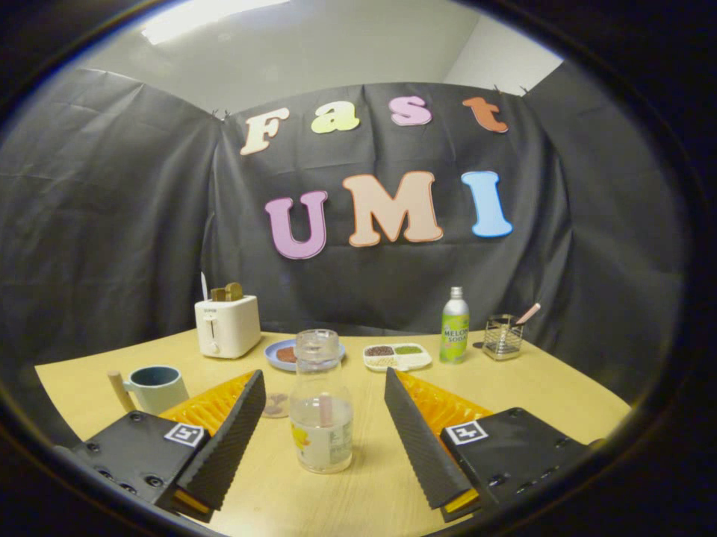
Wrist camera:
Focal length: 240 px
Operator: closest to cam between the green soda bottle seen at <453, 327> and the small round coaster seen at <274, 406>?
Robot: the small round coaster
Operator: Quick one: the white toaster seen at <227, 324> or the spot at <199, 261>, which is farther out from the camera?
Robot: the spot at <199, 261>
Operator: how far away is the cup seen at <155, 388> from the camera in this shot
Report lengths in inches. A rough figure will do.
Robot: about 7 in
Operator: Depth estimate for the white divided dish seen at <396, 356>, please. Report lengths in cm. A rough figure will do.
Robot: about 55 cm
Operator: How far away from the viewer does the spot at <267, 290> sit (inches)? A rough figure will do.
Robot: about 40 in
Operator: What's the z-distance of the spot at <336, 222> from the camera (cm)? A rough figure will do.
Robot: about 95 cm
